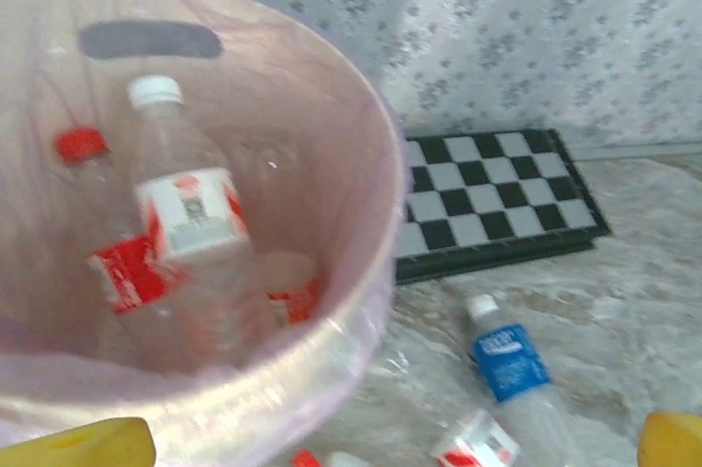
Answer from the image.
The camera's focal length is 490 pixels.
1. Counting everything to the gripper's left as seen by the camera, is the bottle at (192, 210) one of the things counted?
A: no
B: yes
B
2. If the left and right halves of the photo were swapped, would the bottle at (192, 210) end up in the right half?
A: no
B: yes
B
